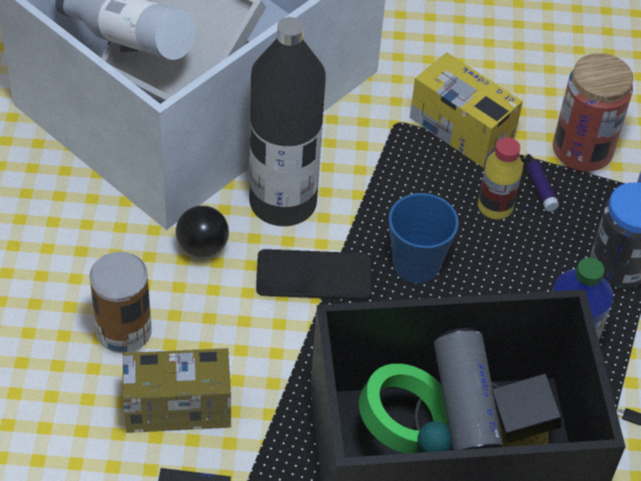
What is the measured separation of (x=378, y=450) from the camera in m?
1.739

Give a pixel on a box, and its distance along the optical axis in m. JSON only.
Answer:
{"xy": [464, 107], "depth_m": 1.968}

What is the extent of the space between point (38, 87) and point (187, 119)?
256 millimetres

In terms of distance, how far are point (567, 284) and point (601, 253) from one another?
0.477 feet

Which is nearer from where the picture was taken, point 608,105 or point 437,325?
point 437,325

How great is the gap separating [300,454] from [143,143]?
0.419 m

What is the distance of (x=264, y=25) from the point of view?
7.064 feet

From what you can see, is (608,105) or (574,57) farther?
(574,57)

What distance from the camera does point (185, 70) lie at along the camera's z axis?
190.0 centimetres

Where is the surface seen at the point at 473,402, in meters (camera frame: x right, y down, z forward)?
(0.161, 0.170, 1.599)

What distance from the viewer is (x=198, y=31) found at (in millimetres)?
1909

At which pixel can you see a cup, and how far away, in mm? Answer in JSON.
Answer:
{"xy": [423, 229], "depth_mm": 1902}

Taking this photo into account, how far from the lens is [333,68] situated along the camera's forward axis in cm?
200.9

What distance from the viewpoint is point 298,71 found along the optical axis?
1.740m

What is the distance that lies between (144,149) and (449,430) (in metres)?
0.518

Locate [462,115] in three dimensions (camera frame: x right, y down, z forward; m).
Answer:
(0.185, -0.163, 1.974)

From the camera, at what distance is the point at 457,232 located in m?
1.943

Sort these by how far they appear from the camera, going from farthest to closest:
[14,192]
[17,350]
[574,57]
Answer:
1. [574,57]
2. [14,192]
3. [17,350]

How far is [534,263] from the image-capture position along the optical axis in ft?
6.293
